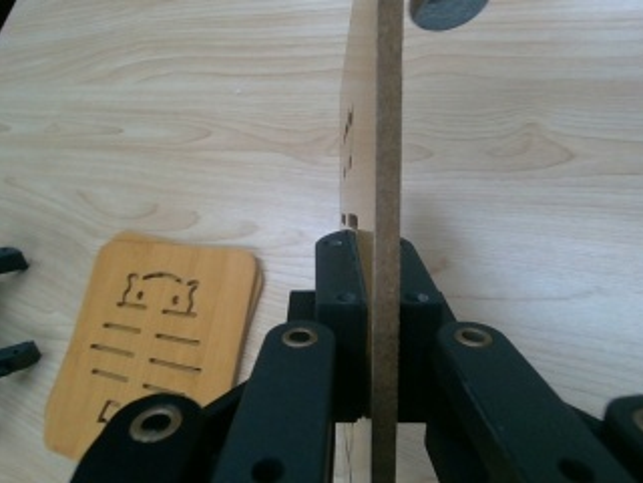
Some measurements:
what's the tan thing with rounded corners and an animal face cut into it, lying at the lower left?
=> it looks like a wooden mat or trivet with slots cut through it.
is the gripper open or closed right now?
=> it's closed on the thin thing it's gripping.
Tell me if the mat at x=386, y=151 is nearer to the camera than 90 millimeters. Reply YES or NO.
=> YES.
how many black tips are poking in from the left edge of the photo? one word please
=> two
